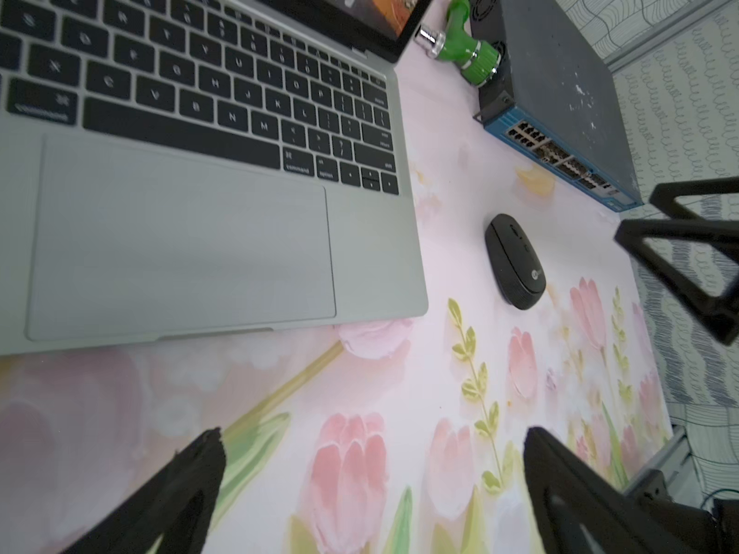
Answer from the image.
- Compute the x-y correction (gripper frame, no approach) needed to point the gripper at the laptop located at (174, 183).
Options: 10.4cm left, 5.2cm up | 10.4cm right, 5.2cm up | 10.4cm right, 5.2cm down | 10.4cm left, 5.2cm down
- 10.4cm left, 5.2cm up
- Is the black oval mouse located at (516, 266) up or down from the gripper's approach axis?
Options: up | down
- down
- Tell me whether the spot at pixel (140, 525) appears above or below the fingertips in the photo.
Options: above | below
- below
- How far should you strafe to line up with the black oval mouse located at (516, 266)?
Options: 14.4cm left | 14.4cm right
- 14.4cm right
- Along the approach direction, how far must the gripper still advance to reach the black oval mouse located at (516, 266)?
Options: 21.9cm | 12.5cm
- 21.9cm
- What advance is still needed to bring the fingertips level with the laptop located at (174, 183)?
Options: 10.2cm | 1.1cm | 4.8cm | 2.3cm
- 10.2cm
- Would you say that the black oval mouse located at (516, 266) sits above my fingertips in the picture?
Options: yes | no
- yes
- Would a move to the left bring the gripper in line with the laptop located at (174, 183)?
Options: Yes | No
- Yes
